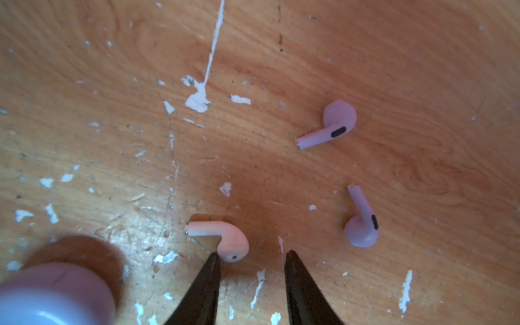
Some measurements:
> What translation, sideways and vertical only, points the jaws at the cream earbud at pixel column 233, row 241? Measure in centimetres.
1.0 left / 0.8 up
> to reach the shut lavender case at pixel column 54, row 293 do the jaws go right?
Nope
